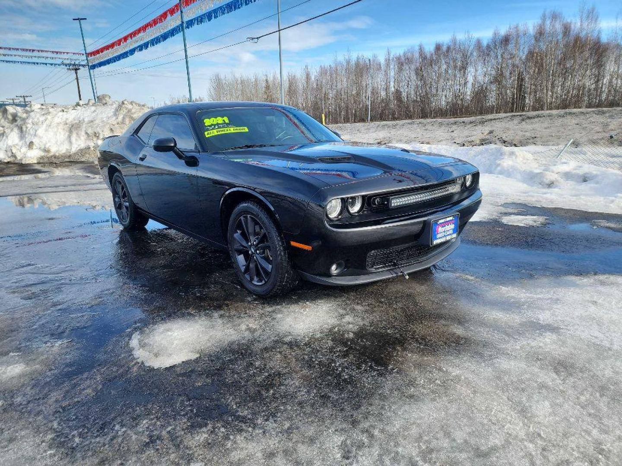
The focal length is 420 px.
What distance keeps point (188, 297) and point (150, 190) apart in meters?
1.65

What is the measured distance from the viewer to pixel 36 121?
16656 millimetres

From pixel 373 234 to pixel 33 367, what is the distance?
2118mm

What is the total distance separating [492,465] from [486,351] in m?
0.87

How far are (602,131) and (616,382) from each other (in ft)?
64.2

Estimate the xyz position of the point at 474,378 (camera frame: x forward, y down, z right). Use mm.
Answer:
(2115, 740, 834)

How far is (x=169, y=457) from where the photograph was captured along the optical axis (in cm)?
166

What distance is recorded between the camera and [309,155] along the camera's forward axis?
126 inches

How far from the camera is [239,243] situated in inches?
128

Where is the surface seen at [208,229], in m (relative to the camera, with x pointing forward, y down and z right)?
(3.58, -0.03, -0.88)

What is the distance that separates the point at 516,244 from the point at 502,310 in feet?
6.03

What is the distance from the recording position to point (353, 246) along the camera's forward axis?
8.63 feet

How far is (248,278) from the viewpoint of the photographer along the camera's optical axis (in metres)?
3.27

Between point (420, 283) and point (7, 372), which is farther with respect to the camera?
point (420, 283)

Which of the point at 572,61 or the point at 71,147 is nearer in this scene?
the point at 71,147

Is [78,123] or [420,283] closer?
[420,283]

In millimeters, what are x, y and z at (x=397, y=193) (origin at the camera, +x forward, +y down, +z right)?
(2740, -258, 568)

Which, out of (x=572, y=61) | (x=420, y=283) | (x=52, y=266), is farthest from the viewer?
(x=572, y=61)

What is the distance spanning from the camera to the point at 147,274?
3.81 metres

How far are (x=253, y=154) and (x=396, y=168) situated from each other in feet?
3.84

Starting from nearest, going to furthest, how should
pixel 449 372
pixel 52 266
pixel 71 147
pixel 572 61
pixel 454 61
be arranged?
pixel 449 372
pixel 52 266
pixel 71 147
pixel 572 61
pixel 454 61

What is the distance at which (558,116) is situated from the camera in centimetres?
2286

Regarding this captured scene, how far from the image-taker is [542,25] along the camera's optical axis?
104 ft
